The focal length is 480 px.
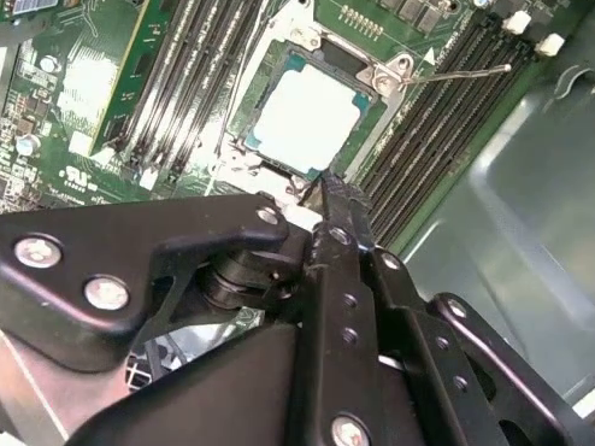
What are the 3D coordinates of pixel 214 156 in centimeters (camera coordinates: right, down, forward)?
(-4.3, -3.5, 25.3)

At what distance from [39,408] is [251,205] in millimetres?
64

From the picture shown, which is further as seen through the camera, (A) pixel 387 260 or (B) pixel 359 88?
(B) pixel 359 88

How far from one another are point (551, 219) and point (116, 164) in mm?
212

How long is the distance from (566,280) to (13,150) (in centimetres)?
26.6

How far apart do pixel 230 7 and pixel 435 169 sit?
0.432 ft

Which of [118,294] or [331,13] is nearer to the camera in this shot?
[118,294]

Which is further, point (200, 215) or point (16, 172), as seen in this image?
point (16, 172)

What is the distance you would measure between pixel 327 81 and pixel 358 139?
0.036 m

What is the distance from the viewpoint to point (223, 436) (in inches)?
2.39

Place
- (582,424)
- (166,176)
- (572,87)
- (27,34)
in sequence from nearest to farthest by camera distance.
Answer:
(582,424)
(27,34)
(572,87)
(166,176)

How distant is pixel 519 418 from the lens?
0.324ft

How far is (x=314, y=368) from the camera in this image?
71mm

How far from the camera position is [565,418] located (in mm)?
94

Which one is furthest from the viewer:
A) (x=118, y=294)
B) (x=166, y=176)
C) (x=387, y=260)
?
(x=166, y=176)

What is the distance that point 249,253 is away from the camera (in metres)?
0.107

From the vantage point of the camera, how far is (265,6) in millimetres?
218

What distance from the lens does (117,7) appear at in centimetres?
21.8

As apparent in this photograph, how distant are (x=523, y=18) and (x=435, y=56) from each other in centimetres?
4.1

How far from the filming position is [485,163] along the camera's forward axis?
253 millimetres

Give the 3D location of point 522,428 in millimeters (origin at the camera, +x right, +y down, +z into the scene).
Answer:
(47, 43, 98)

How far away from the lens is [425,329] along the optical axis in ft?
0.311

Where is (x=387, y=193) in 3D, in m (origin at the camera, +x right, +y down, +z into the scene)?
(0.050, -0.016, 0.265)
